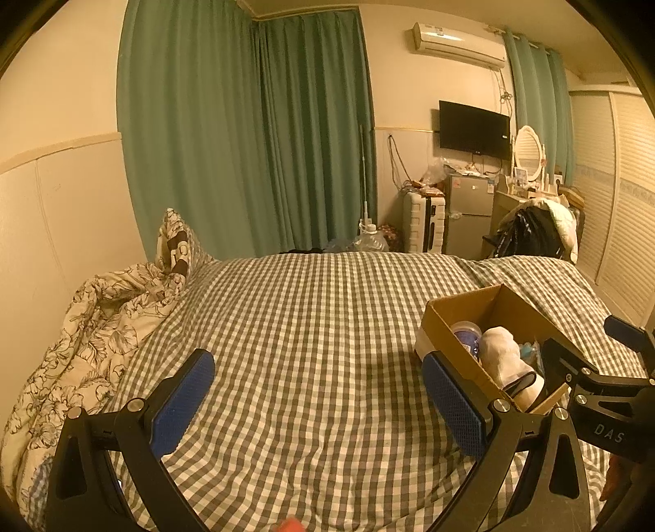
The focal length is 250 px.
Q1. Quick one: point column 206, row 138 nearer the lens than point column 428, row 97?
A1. yes

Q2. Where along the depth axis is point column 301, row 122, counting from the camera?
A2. 209.3 cm

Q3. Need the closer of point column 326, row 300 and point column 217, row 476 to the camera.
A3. point column 217, row 476

